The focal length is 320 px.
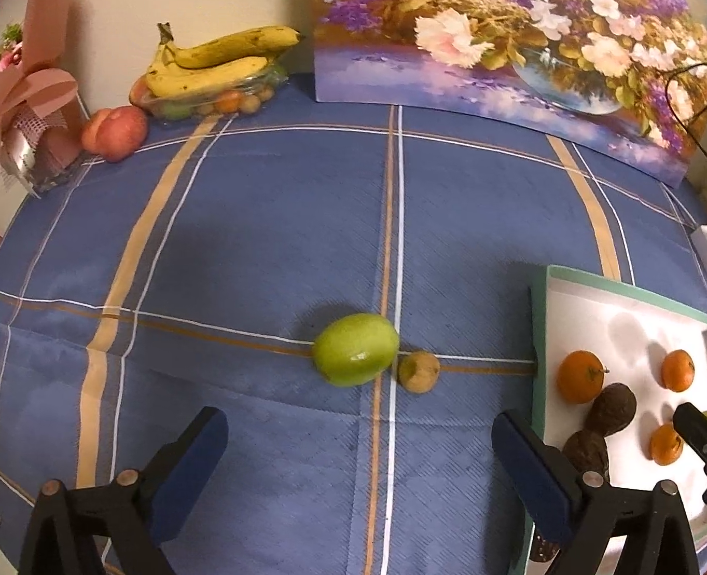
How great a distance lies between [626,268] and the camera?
0.226 meters

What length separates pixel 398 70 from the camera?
0.301m

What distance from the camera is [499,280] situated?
22.2 centimetres

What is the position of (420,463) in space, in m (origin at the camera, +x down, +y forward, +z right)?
(0.105, 0.167, 0.040)

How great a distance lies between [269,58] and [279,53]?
14mm

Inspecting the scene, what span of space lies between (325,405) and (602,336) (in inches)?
8.76

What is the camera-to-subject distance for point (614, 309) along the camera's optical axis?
0.208m

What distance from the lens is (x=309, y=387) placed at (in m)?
0.189

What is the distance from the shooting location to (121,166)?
30.9cm

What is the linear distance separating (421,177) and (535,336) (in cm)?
16.5

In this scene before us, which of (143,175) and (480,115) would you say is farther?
(480,115)

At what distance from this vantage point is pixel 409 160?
0.920 ft

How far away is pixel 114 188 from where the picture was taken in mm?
290

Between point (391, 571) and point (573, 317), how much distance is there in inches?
8.78

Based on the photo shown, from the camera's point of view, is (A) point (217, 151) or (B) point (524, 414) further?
(A) point (217, 151)

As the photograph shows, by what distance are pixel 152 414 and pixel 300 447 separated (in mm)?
110

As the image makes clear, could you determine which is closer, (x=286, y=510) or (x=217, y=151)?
(x=286, y=510)

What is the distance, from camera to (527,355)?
0.643ft

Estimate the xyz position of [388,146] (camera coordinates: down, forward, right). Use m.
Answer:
(-0.139, 0.290, 0.033)

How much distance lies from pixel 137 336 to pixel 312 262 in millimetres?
150

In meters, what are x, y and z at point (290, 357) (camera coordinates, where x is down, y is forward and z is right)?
(0.045, 0.198, -0.041)

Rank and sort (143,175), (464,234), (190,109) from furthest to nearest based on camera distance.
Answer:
(190,109), (143,175), (464,234)

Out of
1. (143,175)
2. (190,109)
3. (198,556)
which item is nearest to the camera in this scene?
(198,556)
